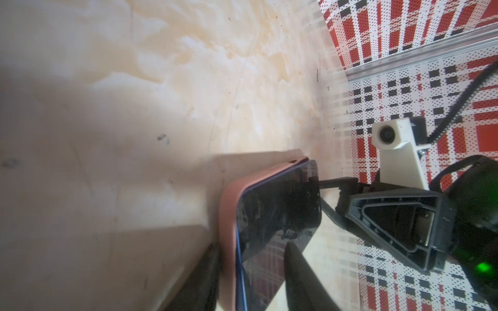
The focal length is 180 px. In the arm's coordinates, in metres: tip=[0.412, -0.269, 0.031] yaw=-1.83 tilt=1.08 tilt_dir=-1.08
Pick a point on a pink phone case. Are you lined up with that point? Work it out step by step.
Pink phone case: pixel (229, 215)
Going straight down, the gripper lands at: (249, 254)
Gap right in the picture ≈ -0.011 m
Gap up in the picture ≈ 0.020 m
Picture right, in the arm's axes = (cos(yaw), sin(yaw)) = (cos(-1.83), sin(-1.83)) = (-0.256, -0.967)
Picture up, in the arm's axes = (-sin(yaw), cos(yaw)) = (0.967, -0.256)
Move = gap right * picture right + gap up * picture up = -0.011 * (-0.256, -0.967) + 0.020 * (0.967, -0.256) = (0.022, 0.006) m
Goal = tip + move = (0.412, -0.269) + (0.022, 0.006) = (0.434, -0.263) m
Length of the move = sqrt(0.022^2 + 0.006^2) = 0.023 m
Lined up (within 0.02 m)? 0.023 >= 0.02, so no
